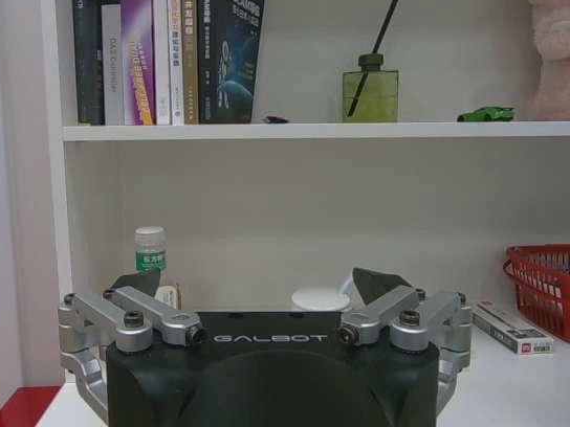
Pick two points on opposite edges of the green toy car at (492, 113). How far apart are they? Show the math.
Real size ≈ 7.4 cm
Edges: (459, 115), (513, 113)
Size in the image = sqrt((513 - 459)^2 + (115 - 113)^2) = 54 px
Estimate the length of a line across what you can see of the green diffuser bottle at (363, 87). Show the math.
Real size ≈ 8.7 cm
Edges: (343, 87), (397, 87)
Size in the image = 397 - 343 = 54 px
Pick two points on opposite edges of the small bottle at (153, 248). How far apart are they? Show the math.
Real size ≈ 3.8 cm
Edges: (136, 249), (165, 248)
Size in the image = sqrt((165 - 136)^2 + (249 - 248)^2) = 29 px
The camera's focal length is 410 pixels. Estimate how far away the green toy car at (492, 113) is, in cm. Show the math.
Distance from the camera = focal length * real size / size in the image = 410 * 7.4 / 54 = 56.2 cm
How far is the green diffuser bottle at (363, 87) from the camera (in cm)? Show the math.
Distance from the camera = focal length * real size / size in the image = 410 * 8.7 / 54 = 66.1 cm
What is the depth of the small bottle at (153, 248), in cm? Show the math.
Distance from the camera = focal length * real size / size in the image = 410 * 3.8 / 29 = 53.7 cm
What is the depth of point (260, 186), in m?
0.768
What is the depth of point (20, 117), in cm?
75.9
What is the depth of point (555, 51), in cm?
61.2
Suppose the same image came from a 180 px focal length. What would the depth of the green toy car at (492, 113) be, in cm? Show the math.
Distance from the camera = focal length * real size / size in the image = 180 * 7.4 / 54 = 24.7 cm
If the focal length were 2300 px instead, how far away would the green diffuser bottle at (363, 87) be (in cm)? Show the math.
Distance from the camera = focal length * real size / size in the image = 2300 * 8.7 / 54 = 370.6 cm
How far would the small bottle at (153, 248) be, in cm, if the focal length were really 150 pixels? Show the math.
Distance from the camera = focal length * real size / size in the image = 150 * 3.8 / 29 = 19.7 cm
